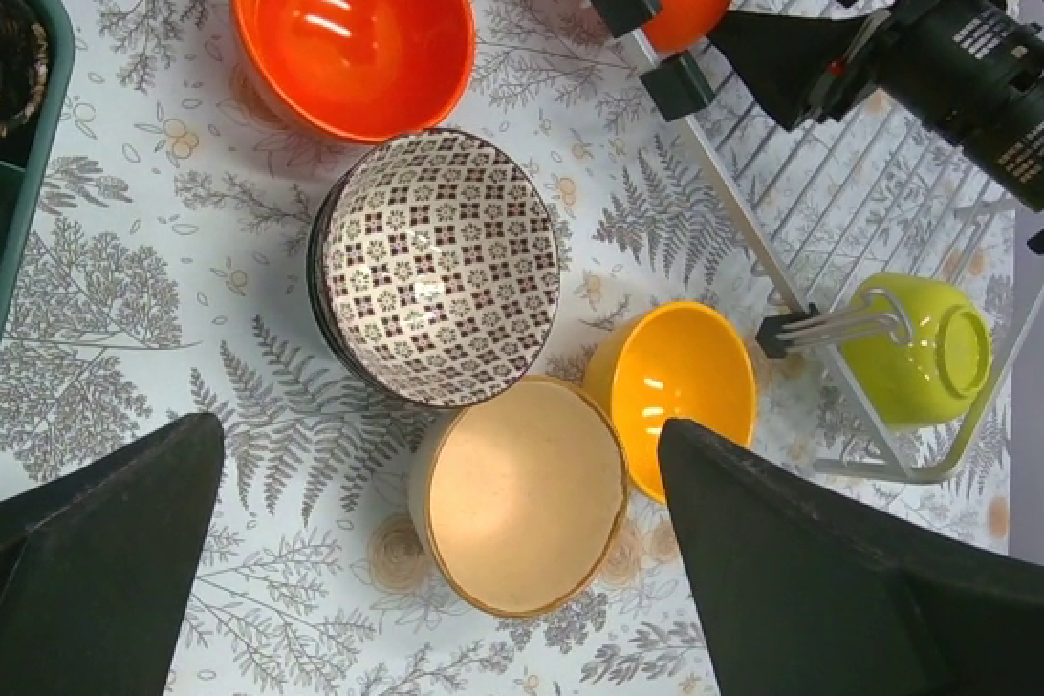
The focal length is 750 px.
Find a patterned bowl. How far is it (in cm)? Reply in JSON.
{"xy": [433, 259], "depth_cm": 36.4}
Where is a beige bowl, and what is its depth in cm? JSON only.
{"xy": [519, 478], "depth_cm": 40.2}
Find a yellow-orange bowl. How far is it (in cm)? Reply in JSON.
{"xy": [675, 364], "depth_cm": 43.9}
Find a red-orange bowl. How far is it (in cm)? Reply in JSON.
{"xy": [352, 12], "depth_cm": 34.5}
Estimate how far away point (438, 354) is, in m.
0.353
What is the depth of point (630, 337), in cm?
38.5
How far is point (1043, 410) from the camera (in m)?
0.703
